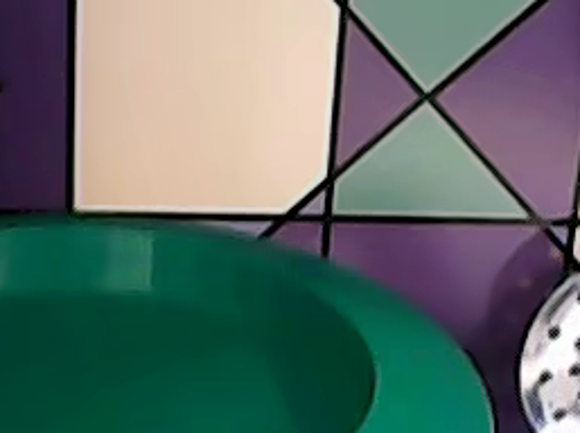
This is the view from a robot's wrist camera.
<question>Point (x=481, y=328) — depth (cm)? Return JSON.</question>
<answer>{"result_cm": 32.3}</answer>
<question>From point (x=384, y=143), how far is point (x=506, y=147) (cm)? Return JSON.</question>
<answer>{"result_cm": 2.6}</answer>
<question>Quick one: depth of point (x=506, y=147) (cm)? Return JSON.</question>
<answer>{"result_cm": 30.7}</answer>
<question>I want to know how far point (x=132, y=179) is from point (x=481, y=328). [cm] Return JSON.</question>
<answer>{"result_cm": 8.4}</answer>
<question>How much distance lies between point (x=569, y=303) and point (x=420, y=21), point to point (cm)? Return JSON.</question>
<answer>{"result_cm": 6.6}</answer>
<question>Along the viewing direction, how far away is point (x=569, y=303) (cm)? Return JSON.</question>
<answer>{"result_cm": 30.6}</answer>
